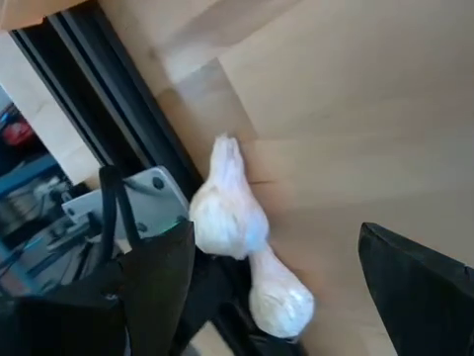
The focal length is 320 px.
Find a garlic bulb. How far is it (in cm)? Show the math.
Location: (227, 216)
Edge pixels: (190, 213), (250, 189)
Size in the image = √((250 − 190)² + (213 − 189)²) = 65 px
True size ≈ 3.9 cm
Distance from the camera = focal length × true size ÷ size in the image = 320 × 3.9 ÷ 65 = 19.2 cm
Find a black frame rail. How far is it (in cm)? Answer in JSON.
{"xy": [71, 45], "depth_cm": 18.9}
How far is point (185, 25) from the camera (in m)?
0.162
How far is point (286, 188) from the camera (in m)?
0.184
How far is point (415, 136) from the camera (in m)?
0.131
